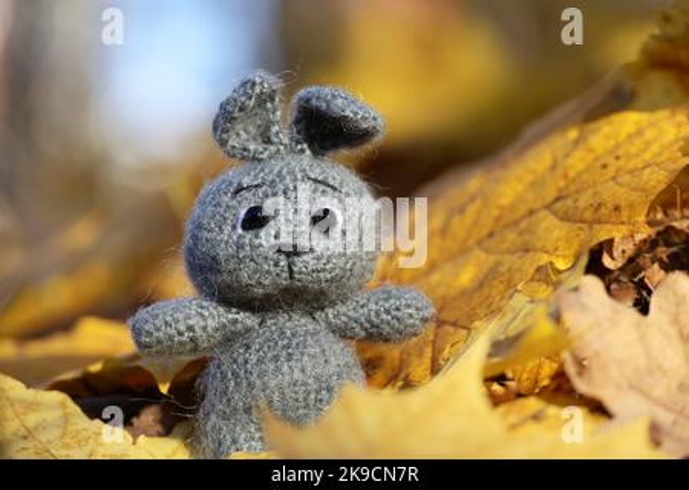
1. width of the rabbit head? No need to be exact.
approx. 2 inches
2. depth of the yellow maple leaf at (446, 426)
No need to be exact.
approx. 14 inches
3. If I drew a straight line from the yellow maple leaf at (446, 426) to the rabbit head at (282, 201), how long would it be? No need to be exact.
approx. 3 inches
